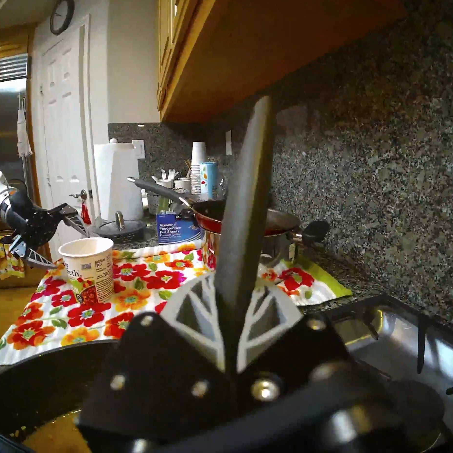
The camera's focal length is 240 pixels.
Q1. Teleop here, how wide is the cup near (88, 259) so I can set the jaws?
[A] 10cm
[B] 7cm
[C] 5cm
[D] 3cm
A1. B

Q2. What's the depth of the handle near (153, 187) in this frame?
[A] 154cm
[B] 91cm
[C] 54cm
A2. C

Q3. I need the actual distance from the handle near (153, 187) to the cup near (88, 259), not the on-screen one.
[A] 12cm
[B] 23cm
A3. B

